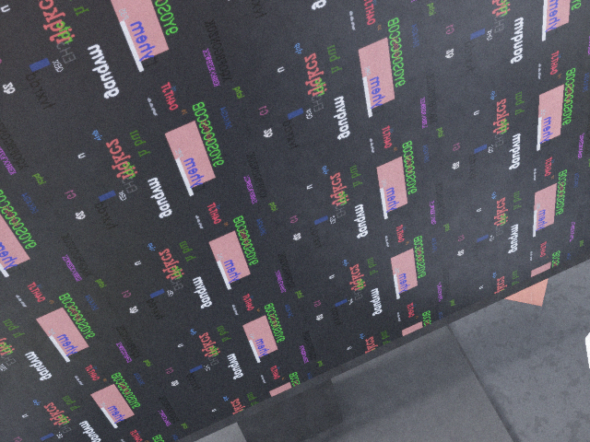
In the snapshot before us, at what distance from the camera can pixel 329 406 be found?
0.662 meters

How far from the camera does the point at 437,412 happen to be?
681mm

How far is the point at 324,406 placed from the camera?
65.9 centimetres

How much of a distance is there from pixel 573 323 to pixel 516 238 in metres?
0.155

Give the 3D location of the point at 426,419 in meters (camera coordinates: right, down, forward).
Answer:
(0.075, 0.114, 0.680)

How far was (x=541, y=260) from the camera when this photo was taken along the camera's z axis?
60.3cm

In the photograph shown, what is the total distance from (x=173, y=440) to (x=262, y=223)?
167mm

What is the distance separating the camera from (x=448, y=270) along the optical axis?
571 mm

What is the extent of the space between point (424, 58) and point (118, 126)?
116 millimetres

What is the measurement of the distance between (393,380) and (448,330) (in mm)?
46

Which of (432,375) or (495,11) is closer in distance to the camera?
(495,11)

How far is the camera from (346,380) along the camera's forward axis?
699mm

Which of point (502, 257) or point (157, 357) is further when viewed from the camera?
point (502, 257)

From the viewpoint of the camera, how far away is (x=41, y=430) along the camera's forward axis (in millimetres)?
532

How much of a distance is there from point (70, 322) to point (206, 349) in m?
0.081

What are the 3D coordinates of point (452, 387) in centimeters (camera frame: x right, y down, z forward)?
(9.1, 9.6, 68.8)

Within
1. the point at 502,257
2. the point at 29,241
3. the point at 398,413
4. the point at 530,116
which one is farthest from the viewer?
the point at 398,413

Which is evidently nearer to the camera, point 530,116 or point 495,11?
point 495,11

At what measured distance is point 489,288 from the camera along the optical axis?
60.5 cm

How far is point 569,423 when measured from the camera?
67.7 centimetres

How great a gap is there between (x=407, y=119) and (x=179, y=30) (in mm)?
120

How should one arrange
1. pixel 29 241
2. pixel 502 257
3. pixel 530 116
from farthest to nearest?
pixel 502 257
pixel 530 116
pixel 29 241

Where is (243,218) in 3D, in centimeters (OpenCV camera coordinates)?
(-2.0, -0.1, 46.8)
